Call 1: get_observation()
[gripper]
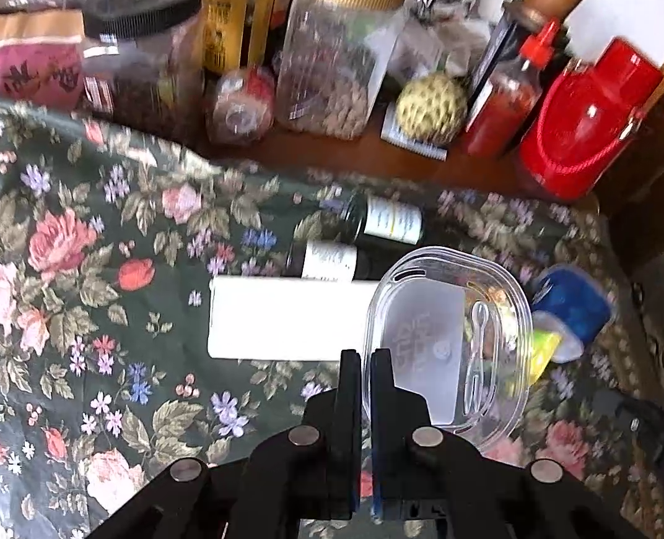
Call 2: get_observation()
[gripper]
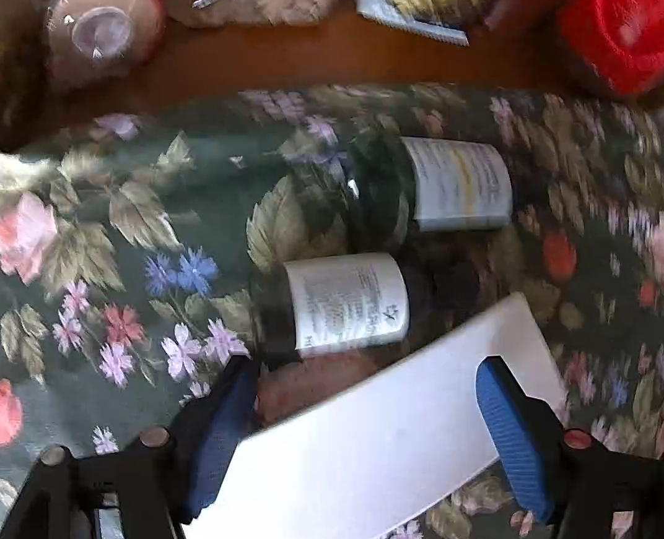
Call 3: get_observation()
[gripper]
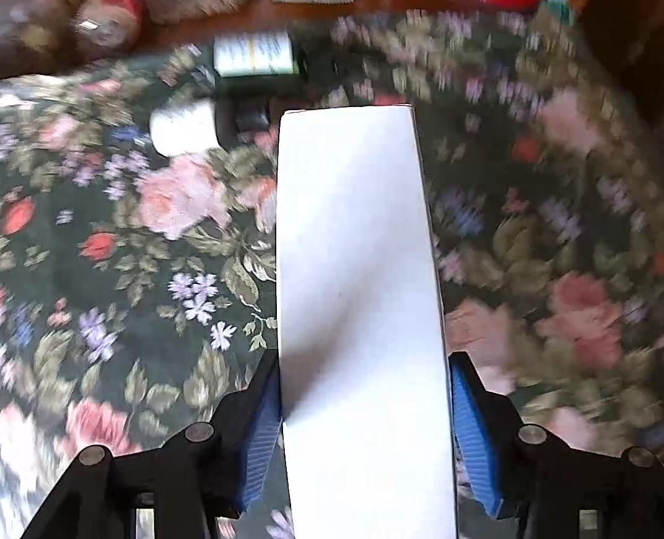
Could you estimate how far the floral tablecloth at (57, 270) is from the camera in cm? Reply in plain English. Estimated at 17.9 centimetres.
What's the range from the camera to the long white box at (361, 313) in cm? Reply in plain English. That's 11.1 centimetres.
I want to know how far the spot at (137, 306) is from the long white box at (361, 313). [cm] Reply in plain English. Estimated: 12.3 centimetres.
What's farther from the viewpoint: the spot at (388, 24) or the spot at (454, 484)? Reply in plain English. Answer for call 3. That's the spot at (388, 24).
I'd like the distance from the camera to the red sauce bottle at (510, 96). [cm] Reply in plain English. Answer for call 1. Maybe 32.2 centimetres.
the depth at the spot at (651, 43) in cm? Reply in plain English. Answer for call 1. The depth is 45.5 centimetres.
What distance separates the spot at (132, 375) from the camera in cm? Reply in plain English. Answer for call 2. Estimated at 10.5 centimetres.
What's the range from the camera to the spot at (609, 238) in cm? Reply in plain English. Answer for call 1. About 36.6 centimetres.
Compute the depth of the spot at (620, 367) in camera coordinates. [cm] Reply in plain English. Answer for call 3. It's about 16.0 centimetres away.
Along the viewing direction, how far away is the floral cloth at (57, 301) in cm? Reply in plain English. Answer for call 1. The camera is 22.4 centimetres from the floral cloth at (57, 301).
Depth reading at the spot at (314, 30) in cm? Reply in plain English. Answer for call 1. About 26.0 centimetres.
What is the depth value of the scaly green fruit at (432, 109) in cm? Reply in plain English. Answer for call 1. 32.7 centimetres from the camera.
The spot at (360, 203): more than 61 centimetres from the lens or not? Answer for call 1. no
